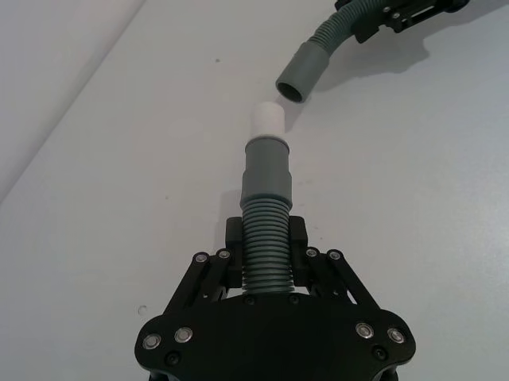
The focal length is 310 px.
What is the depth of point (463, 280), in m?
0.184
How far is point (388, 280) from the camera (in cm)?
19.0
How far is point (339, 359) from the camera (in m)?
0.084
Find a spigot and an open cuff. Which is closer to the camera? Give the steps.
Spigot: pixel (268, 120), depth ≈ 16.8 cm
Open cuff: pixel (302, 73), depth ≈ 22.8 cm
Comparison: 16.8 < 22.8
Closer to the camera: spigot
